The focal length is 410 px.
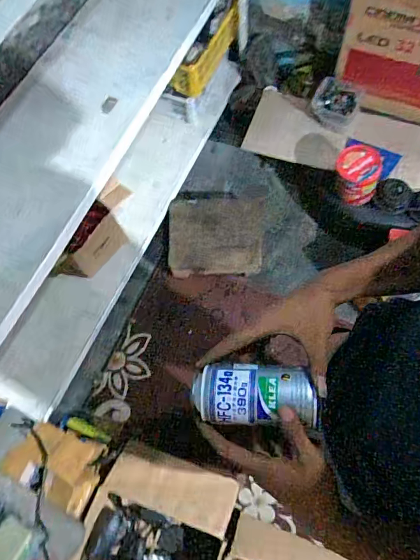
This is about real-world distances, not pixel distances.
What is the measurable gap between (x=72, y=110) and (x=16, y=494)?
1134 millimetres

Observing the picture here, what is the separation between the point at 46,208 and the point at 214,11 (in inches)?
40.16

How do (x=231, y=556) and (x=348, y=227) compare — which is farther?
(x=348, y=227)

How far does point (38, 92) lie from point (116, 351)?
895 millimetres

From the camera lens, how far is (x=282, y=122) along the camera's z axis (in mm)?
1537

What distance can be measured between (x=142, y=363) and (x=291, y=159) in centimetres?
97.0

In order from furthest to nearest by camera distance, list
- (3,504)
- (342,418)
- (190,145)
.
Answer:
(190,145) > (3,504) > (342,418)

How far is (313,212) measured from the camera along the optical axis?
1.529m

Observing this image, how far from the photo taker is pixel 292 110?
1.519m

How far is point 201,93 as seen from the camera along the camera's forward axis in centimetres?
163.4

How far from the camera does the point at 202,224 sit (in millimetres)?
1576

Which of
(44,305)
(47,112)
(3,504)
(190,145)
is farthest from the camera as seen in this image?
(190,145)

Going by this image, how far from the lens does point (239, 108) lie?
5.841 ft

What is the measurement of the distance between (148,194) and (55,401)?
816mm

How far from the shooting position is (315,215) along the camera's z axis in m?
1.524

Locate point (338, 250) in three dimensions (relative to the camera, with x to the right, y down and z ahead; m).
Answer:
(0.485, -0.109, 1.494)

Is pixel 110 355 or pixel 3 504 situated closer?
pixel 3 504

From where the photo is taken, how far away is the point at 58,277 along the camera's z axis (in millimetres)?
1467

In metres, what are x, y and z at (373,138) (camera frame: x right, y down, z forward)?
(0.639, -0.549, 1.536)

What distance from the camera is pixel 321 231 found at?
4.933ft

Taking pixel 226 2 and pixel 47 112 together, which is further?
pixel 226 2

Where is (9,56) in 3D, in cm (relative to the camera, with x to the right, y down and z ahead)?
(-56.8, -63.7, 120.7)

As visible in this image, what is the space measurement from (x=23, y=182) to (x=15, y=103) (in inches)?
9.06
